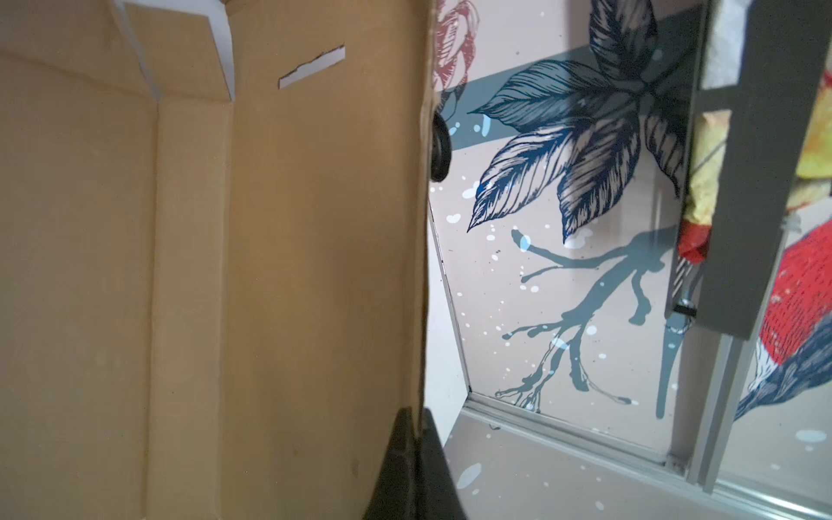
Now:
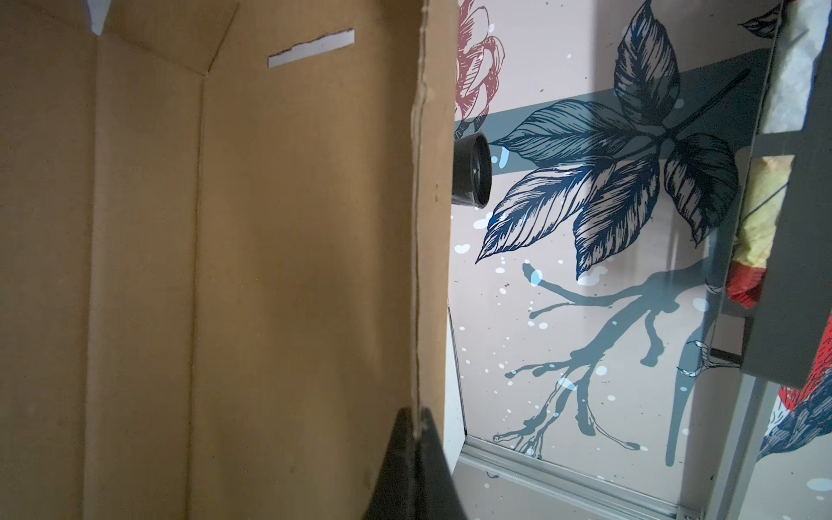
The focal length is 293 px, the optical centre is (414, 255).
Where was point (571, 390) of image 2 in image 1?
[564, 349]
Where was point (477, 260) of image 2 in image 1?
[469, 229]
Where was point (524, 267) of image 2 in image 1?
[513, 233]
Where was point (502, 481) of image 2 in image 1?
[503, 432]
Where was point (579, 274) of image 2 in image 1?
[565, 238]
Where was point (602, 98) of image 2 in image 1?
[578, 56]
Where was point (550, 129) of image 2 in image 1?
[528, 93]
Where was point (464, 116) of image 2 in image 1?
[445, 86]
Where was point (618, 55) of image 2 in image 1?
[592, 8]
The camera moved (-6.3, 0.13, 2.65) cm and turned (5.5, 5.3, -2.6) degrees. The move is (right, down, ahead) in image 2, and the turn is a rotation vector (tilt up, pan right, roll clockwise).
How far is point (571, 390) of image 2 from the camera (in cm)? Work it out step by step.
Match in image 1: (564, 349)
Lens distortion: small
Corrected for the turn = (564, 349) rotated by (-5.5, -5.3, 2.6) degrees = (531, 383)
Parallax in x = 531 - 571 = -40 px
Pixels from centre = 531 - 414 = 117 px
Depth = (focal length × move right - pixels from centre × move ahead) / parallax = (293 × (-6.3) - 117 × 2.65) / (-40) = (-1845.9 - 310.05) / (-40) = -2155.95 / (-40) = 53.9 cm
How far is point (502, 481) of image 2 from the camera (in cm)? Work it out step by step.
Match in image 1: (503, 432)
Lens distortion: small, but non-square pixels can throw off triangulation
Depth ≈ 61.6 cm
